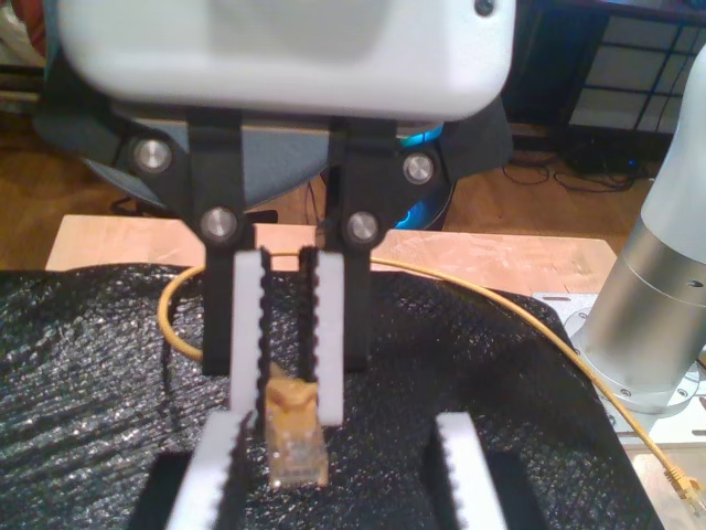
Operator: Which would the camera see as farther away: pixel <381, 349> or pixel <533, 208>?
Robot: pixel <533, 208>
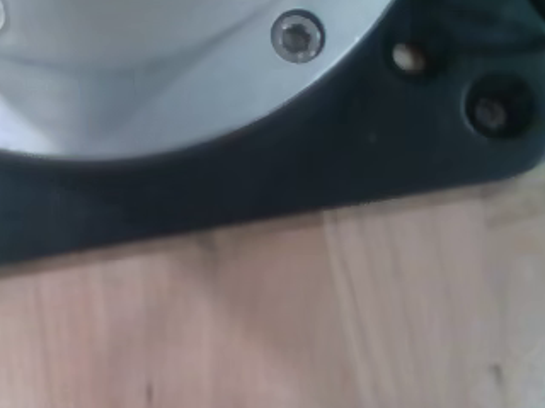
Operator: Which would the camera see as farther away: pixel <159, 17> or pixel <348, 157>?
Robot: pixel <348, 157>
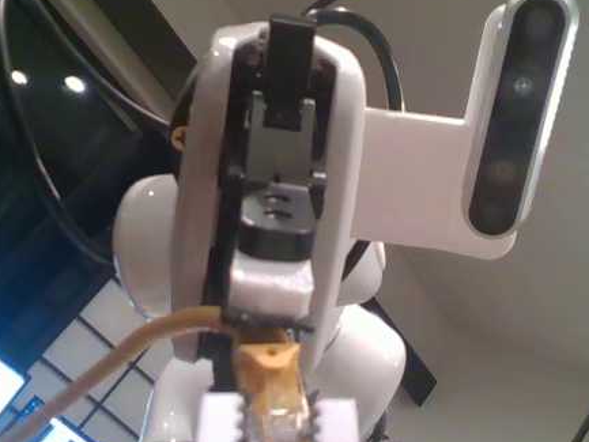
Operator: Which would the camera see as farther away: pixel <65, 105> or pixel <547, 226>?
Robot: pixel <65, 105>
